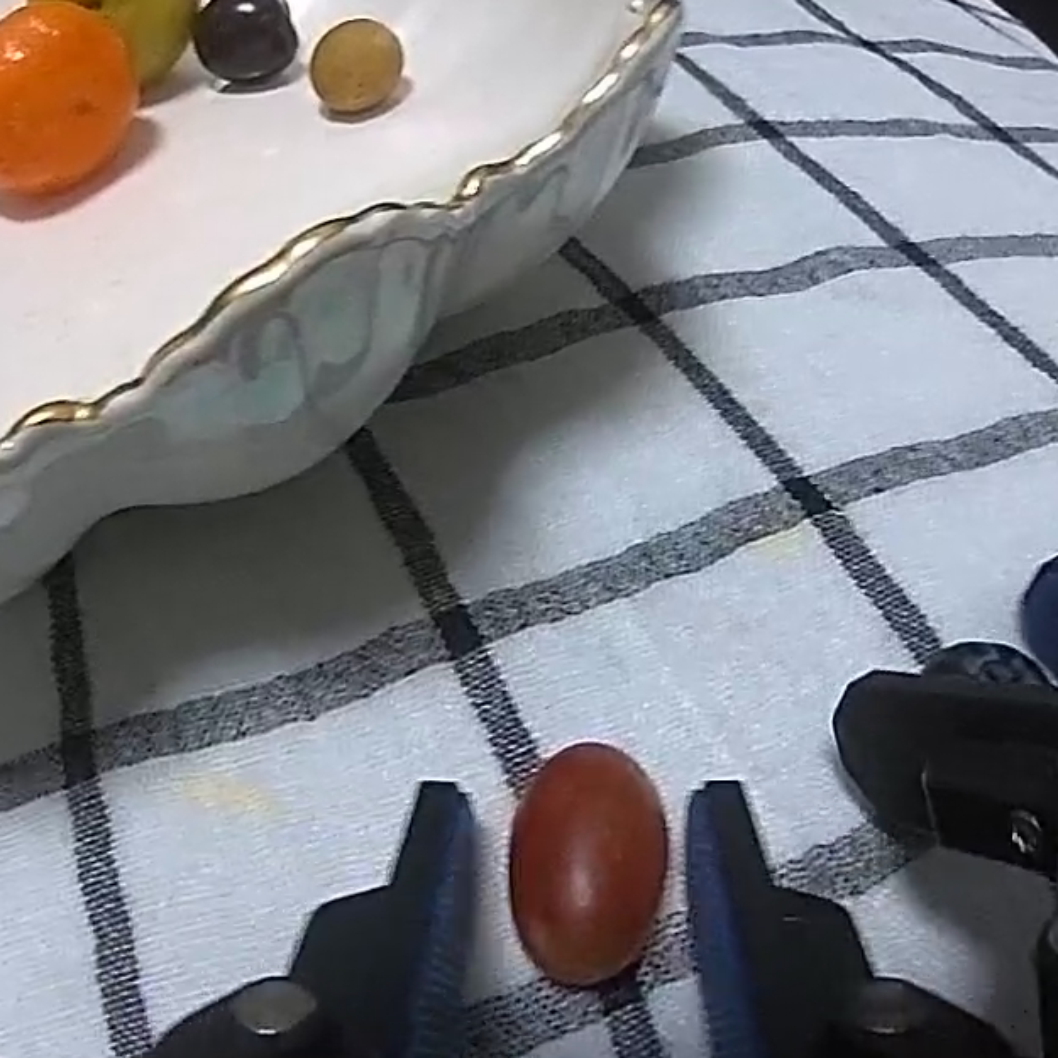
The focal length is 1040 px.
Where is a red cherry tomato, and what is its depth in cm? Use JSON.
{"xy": [586, 884], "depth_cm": 11.1}
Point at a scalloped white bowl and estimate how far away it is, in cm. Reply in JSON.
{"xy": [320, 347], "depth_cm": 10.6}
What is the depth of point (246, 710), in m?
0.14
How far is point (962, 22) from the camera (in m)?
0.27
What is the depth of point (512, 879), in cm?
11.7
